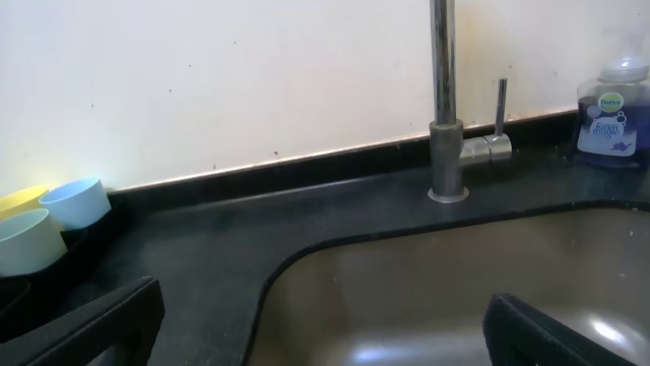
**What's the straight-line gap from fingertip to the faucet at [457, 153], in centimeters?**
33.2

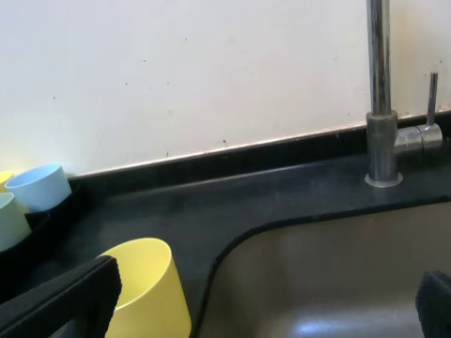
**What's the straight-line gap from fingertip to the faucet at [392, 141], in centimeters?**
33.1

